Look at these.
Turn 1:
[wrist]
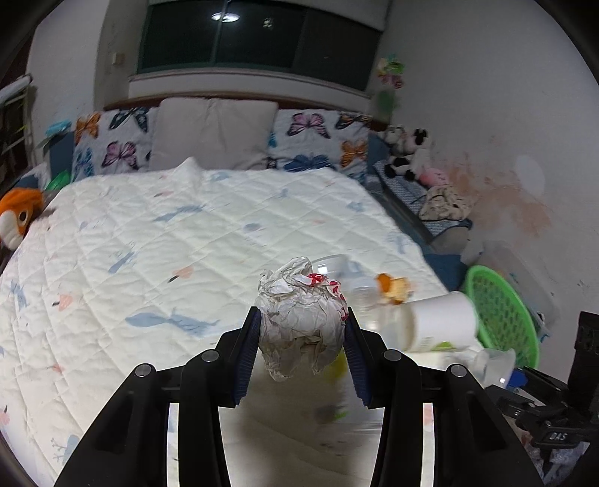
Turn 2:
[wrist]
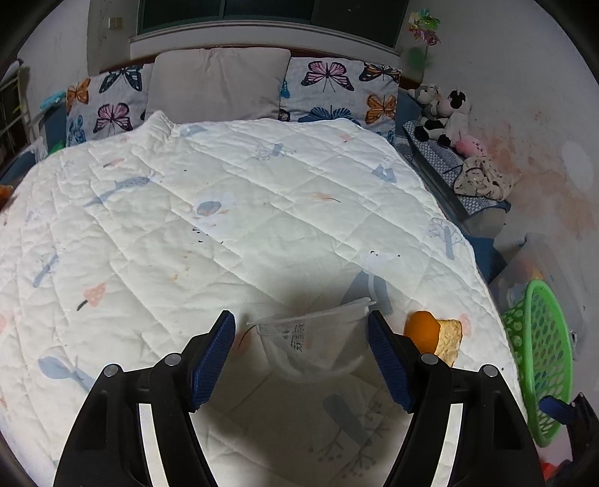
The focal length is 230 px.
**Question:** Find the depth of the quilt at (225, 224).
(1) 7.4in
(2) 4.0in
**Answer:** 1

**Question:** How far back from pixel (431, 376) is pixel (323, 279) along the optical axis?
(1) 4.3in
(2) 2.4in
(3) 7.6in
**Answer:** 1

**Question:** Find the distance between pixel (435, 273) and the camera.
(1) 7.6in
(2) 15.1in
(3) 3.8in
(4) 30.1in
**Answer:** 1

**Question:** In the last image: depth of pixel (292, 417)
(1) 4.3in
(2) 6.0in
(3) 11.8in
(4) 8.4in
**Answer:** 1

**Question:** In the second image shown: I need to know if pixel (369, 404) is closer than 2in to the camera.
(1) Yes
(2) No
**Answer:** 2

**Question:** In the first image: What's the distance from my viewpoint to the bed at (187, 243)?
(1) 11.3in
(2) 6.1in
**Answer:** 1

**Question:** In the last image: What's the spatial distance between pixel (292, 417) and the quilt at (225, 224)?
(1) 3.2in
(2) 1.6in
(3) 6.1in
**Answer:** 3

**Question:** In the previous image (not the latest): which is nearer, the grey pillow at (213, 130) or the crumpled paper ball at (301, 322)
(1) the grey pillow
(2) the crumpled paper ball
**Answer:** 2

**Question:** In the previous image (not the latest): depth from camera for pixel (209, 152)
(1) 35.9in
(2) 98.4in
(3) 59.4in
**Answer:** 1

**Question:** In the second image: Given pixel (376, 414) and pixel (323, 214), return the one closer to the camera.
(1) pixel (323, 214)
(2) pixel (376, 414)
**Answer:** 2

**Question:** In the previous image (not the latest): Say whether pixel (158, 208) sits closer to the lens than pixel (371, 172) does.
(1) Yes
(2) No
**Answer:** 1

